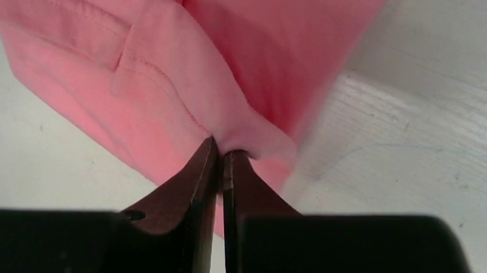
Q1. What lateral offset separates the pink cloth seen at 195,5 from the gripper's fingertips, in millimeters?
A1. 18 mm to the left, more or less.

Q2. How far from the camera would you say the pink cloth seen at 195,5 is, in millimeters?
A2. It's 200 mm away.

